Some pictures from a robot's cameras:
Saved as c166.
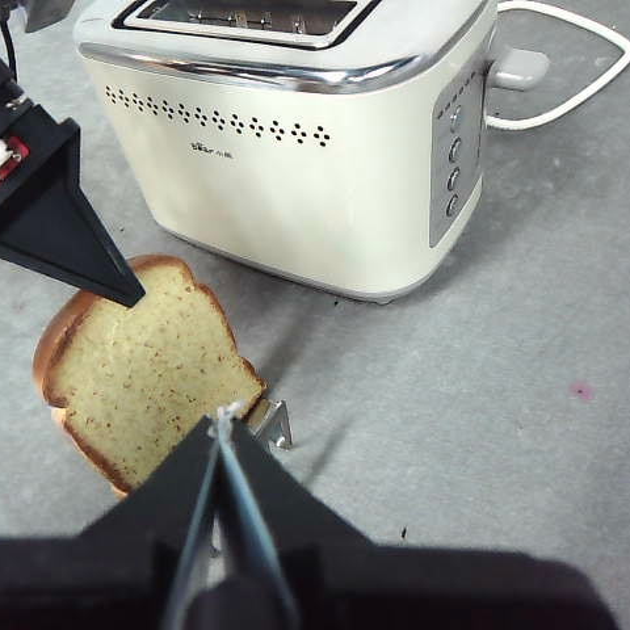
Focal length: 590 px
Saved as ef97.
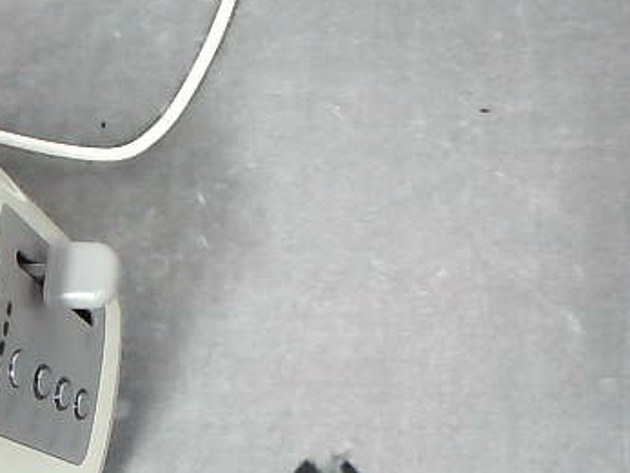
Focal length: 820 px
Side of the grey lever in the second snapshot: left.
